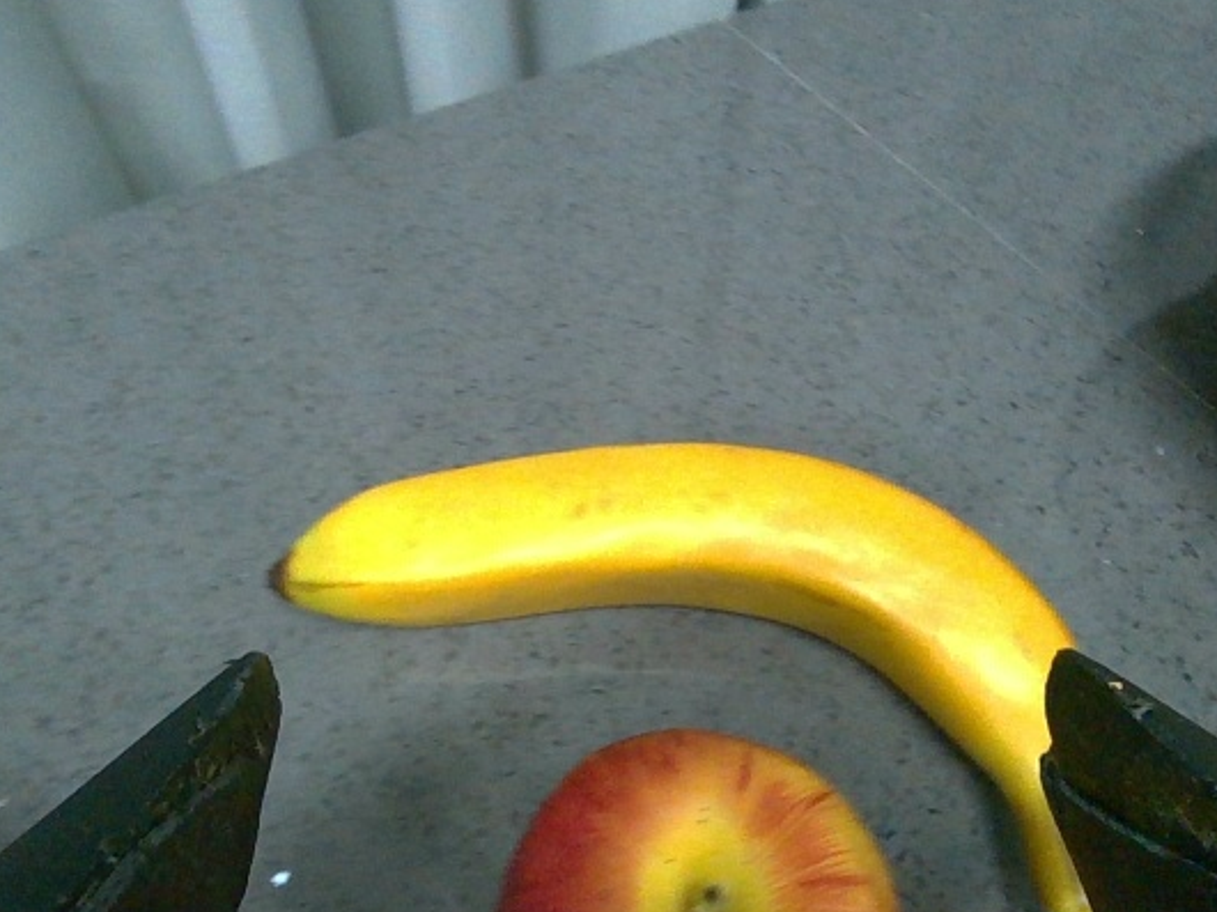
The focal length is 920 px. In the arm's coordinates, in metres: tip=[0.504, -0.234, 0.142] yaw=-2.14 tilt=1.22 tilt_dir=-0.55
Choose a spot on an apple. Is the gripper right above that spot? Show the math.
Apple: at (692, 876)
Where the gripper would land: (627, 825)
Offset right in the picture ≈ 0.010 m
Offset up in the picture ≈ -0.007 m
Picture right, in the arm's axes = (cos(yaw), sin(yaw)) = (cos(-2.14), sin(-2.14)) = (-0.539, -0.842)
Picture up, in the arm's axes = (-sin(yaw), cos(yaw)) = (0.842, -0.539)
Move = offset right × picture right + offset up × picture up = 0.010 × (-0.539, -0.842) + (-0.007) × (0.842, -0.539) = (-0.011, -0.005) m
New position = tip + move = (0.504, -0.234) + (-0.011, -0.005) = (0.493, -0.239) m
Distance to move = √((-0.011)² + (-0.005)²) = 0.012 m
Lined up (within 0.02 m)? 0.012 < 0.02, so yes
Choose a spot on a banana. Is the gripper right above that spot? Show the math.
Banana: at (809, 543)
Where the gripper would land: (627, 825)
Offset right in the picture ≈ 0.043 m
Offset up in the picture ≈ 0.070 m
Picture right, in the arm's axes = (cos(yaw), sin(yaw)) = (cos(-2.14), sin(-2.14)) = (-0.539, -0.842)
Picture up, in the arm's axes = (-sin(yaw), cos(yaw)) = (0.842, -0.539)
Move = offset right × picture right + offset up × picture up = 0.043 × (-0.539, -0.842) + 0.070 × (0.842, -0.539) = (0.036, -0.074) m
New position = tip + move = (0.504, -0.234) + (0.036, -0.074) = (0.540, -0.308) m
Distance to move = √(0.036² + (-0.074)²) = 0.082 m
Lined up (within 0.02 m)? 0.082 ≥ 0.02, so no
